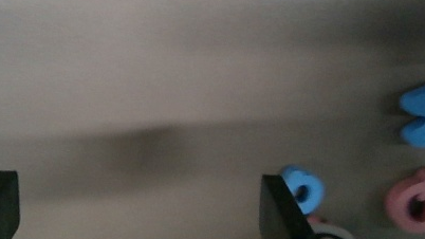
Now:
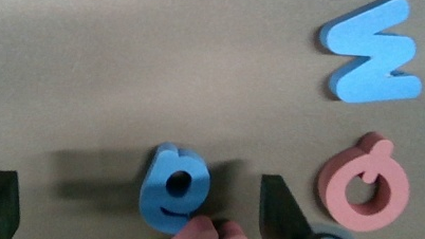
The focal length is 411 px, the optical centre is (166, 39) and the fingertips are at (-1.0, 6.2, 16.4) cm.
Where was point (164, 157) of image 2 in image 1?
[294, 174]
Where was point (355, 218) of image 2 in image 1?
[409, 224]
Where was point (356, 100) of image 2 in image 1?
[419, 145]
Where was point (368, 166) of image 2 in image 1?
[422, 190]
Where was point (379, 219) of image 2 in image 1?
out of view
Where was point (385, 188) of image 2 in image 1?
out of view
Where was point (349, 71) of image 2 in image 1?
[415, 126]
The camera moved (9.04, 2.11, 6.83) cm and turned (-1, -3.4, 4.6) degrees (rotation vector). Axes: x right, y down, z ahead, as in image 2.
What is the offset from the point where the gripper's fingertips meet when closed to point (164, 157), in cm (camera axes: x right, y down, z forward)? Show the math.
In image 1: (294, 174)
Lens distortion: small
With the camera's turn undone = (294, 174) rotated by (1, 3.4, -4.6) degrees = (331, 157)
Shift in x = 331 - 164 = 167 px
Pixels from centre = 331 - 166 = 165 px
Depth = (focal length * move right - pixels from centre * move ahead) / shift = (411 * 9.04 - 165 * 6.83) / 167 = (3715.44 - 1126.95) / 167 = 2588.49 / 167 = 15.5 cm
Right of the camera = (x - centre x) * depth / focal length = (164 - 166) * 15.5 / 411 = -0.1 cm
Down from the camera = (y - centre y) * depth / focal length = (157 - 39) * 15.5 / 411 = 4.5 cm
Offset = (right, down, depth) - fingertips = (-0.1, 4.5, 15.5) - (-1.0, 6.2, 16.4) = (0.9, -1.7, -0.9) cm
Is that point where the fingertips would close? no
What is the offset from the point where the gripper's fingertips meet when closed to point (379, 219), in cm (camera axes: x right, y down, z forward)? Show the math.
In image 1: out of view, so can't triangulate
Estimated depth ~ 16.0 cm
Right of the camera = (x - centre x) * depth / focal length = (379 - 166) * 16.0 / 411 = 8.3 cm
Down from the camera = (y - centre y) * depth / focal length = (219 - 39) * 16.0 / 411 = 7.0 cm
Offset = (right, down, depth) - fingertips = (8.3, 7.0, 16.0) - (-1.0, 6.2, 16.4) = (9.3, 0.8, -0.4) cm
Is that point where the fingertips would close? no
